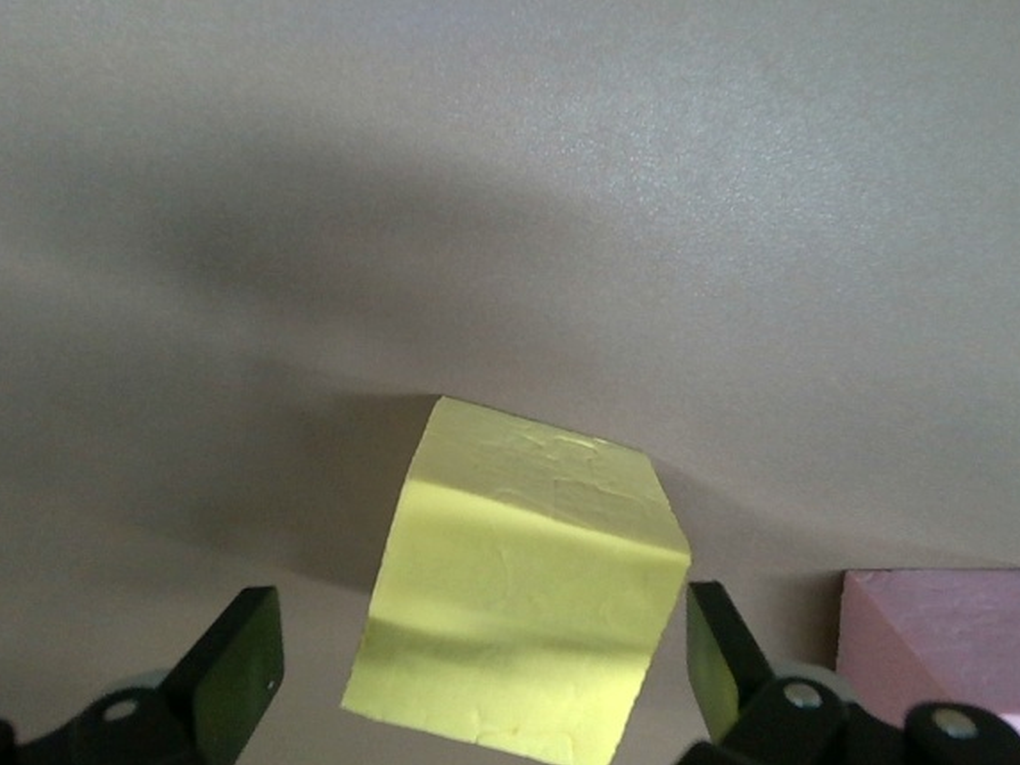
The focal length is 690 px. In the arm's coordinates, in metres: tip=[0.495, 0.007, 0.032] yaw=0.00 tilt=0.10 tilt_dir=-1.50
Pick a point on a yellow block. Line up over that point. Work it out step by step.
Yellow block: pixel (526, 596)
Going straight down, the gripper lands at: (484, 592)
Gap right in the image ≈ 0.010 m
Gap up in the image ≈ 0.014 m
Image right, in the arm's axes = (cos(yaw), sin(yaw)) = (cos(0.00), sin(0.00)) = (1.000, 0.000)
Image up, in the arm's axes = (-sin(yaw), cos(yaw)) = (0.000, 1.000)
Move = gap right × image right + gap up × image up = 0.010 × (1.000, 0.000) + 0.014 × (0.000, 1.000) = (0.010, 0.014) m
New position = tip + move = (0.495, 0.007) + (0.010, 0.014) = (0.505, 0.021) m
Length of the move = √(0.010² + 0.014²) = 0.017 m
Lined up to begin with (within 0.02 m)? 0.017 < 0.02, so yes
